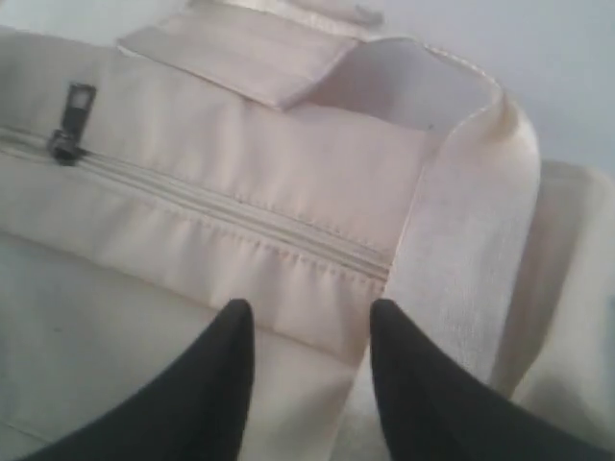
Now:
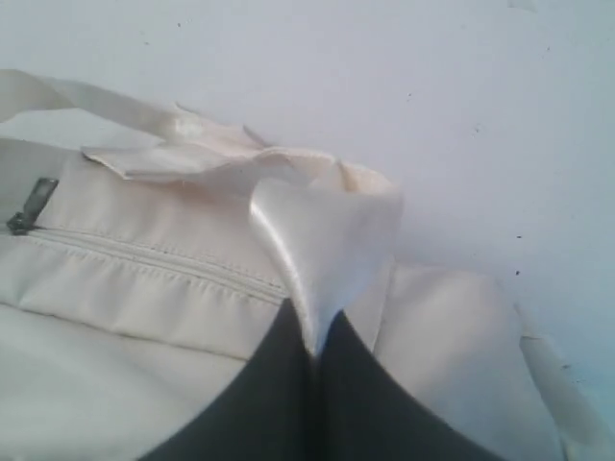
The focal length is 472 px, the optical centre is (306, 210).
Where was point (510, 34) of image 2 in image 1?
out of view
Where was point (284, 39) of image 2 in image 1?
out of view
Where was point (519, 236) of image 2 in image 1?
out of view
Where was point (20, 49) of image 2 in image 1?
out of view
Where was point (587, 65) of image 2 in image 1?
out of view
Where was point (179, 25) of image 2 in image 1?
out of view
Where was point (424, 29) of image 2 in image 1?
out of view
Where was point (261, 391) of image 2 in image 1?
on the gripper
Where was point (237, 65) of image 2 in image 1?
out of view
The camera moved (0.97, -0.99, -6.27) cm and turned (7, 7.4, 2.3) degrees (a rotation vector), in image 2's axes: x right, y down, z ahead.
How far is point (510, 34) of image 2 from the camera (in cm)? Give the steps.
Match in image 1: out of view, so can't triangulate
Estimated depth: about 31.2 cm
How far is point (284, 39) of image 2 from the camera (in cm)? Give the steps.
Match in image 1: out of view, so can't triangulate
Estimated depth: about 32.3 cm
